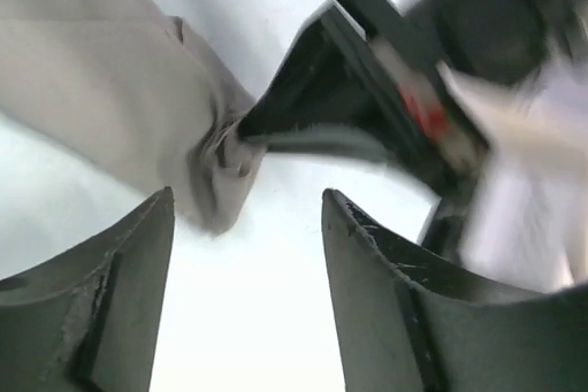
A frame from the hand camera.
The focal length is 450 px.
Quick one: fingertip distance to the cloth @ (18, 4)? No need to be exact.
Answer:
About 0.13 metres.
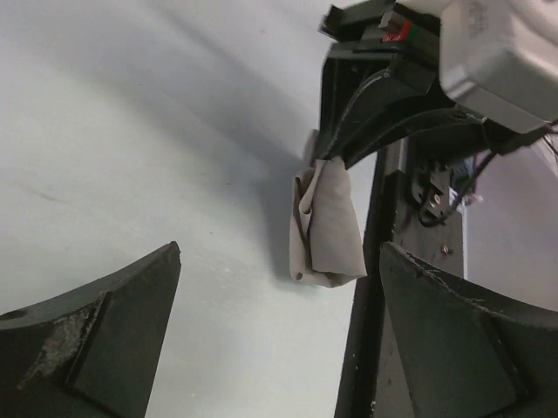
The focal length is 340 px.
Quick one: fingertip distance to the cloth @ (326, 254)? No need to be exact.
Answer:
About 0.09 metres.
